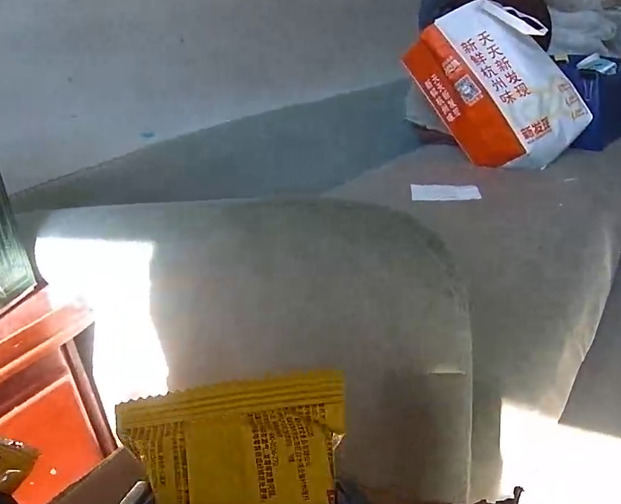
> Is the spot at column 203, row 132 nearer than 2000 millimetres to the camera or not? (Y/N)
Y
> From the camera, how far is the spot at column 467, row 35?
1111 millimetres
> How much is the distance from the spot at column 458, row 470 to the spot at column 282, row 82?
1068 millimetres
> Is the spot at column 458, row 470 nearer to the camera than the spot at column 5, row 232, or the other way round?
the spot at column 458, row 470
